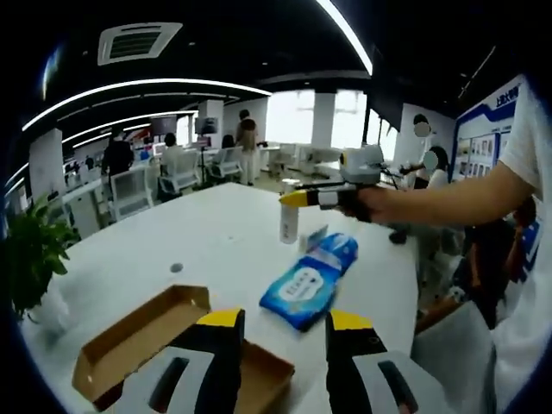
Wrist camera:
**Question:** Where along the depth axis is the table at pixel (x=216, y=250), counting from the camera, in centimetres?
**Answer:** Around 53.5 centimetres.

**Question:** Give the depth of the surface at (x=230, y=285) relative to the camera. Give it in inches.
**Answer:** Around 16.5 inches.

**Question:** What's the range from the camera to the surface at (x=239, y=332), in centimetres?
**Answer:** Around 8.3 centimetres.

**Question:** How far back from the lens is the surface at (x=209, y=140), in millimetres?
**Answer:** Around 3246 millimetres.

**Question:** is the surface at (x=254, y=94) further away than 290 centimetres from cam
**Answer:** Yep.

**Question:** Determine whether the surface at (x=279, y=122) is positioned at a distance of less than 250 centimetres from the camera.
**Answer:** Nope.

